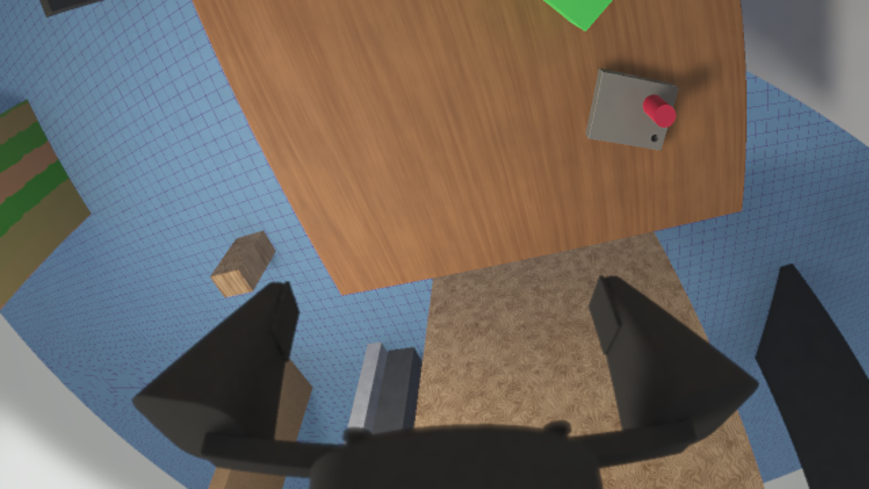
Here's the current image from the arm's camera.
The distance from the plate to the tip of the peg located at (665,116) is 3.4 cm.
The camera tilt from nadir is 36 degrees.
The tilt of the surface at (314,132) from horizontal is 0 degrees.
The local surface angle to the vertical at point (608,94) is 90 degrees.
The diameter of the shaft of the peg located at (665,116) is 2.4 cm.
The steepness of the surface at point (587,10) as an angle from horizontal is 0 degrees.
